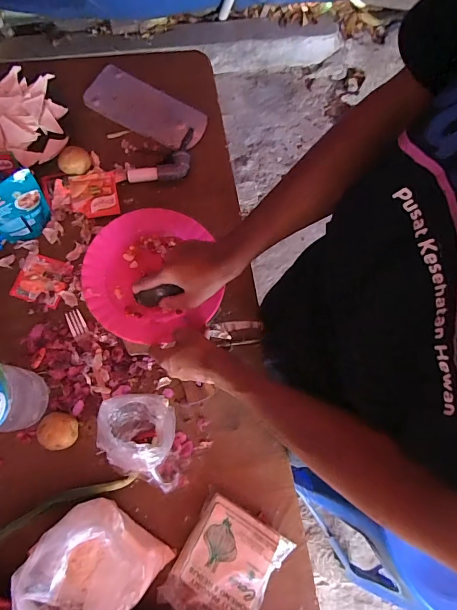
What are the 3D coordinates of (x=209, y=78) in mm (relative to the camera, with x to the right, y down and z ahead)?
(-43, -457, 763)

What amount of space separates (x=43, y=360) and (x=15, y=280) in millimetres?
147

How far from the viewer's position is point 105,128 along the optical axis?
0.708 m

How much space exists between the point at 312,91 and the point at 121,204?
150.1cm

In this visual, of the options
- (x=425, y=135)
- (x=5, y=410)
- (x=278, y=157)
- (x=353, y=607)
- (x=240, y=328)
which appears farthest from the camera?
(x=278, y=157)

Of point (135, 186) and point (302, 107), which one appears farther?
point (302, 107)

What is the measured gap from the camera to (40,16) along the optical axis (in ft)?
4.635

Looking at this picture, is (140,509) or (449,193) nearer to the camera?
(449,193)

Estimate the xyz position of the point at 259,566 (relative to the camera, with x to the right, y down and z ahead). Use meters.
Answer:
(0.036, 0.341, 0.532)

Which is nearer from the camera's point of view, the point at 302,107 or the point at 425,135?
the point at 425,135

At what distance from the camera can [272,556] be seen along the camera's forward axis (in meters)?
0.540

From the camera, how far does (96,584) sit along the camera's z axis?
0.461m

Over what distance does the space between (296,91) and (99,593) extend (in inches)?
76.66

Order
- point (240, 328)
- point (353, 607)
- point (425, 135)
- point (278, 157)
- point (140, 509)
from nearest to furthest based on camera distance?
point (425, 135)
point (140, 509)
point (240, 328)
point (353, 607)
point (278, 157)

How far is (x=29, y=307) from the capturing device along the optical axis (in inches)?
23.79

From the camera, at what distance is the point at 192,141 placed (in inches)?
28.08

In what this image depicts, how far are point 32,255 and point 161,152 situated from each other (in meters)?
0.301

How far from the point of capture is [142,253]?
635 millimetres

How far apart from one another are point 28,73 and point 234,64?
1.267m

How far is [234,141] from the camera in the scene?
5.564 ft

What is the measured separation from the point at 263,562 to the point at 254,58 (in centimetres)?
185.0

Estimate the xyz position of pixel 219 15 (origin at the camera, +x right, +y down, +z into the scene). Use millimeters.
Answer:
(-51, -1239, 1619)

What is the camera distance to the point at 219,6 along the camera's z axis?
1574 mm
